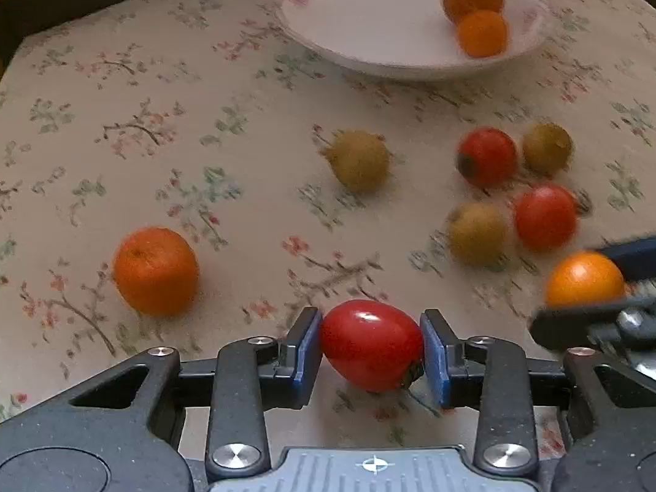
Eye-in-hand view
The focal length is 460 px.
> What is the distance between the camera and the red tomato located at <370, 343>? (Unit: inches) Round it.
Close to 5 in.
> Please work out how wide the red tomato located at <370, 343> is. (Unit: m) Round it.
Approximately 0.03 m.
